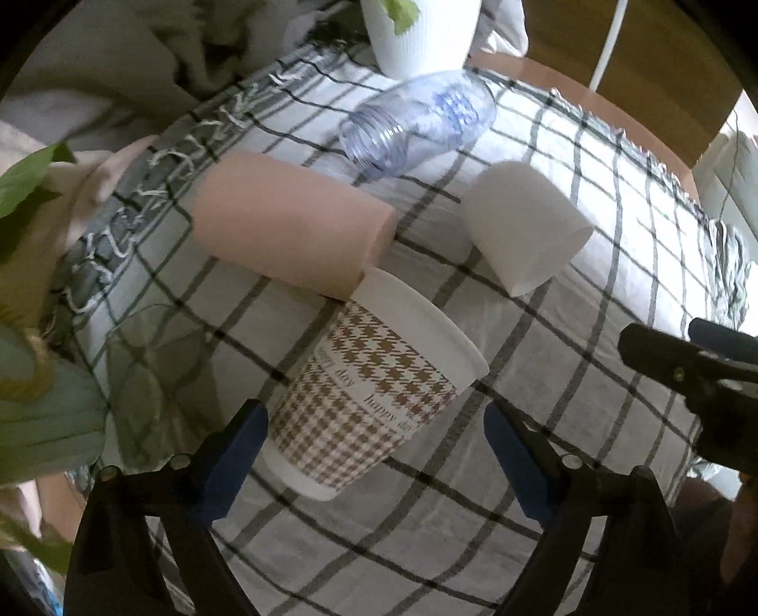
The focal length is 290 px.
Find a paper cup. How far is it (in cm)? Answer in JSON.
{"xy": [393, 360], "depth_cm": 10.0}
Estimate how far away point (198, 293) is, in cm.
18.7
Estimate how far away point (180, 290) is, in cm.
19.0
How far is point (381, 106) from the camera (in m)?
0.153
